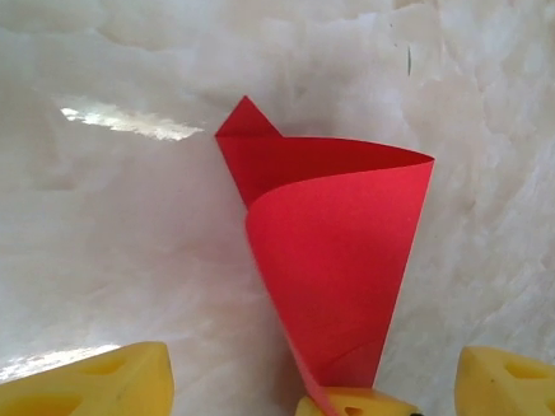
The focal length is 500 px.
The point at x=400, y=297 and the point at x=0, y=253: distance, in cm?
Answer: 20.2
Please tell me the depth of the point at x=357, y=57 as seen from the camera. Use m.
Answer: 0.199
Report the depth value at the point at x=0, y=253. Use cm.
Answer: 13.9
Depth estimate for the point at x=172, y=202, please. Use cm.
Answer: 16.7
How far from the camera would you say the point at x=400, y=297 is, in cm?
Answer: 27.7
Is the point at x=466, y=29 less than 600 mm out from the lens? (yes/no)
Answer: Yes
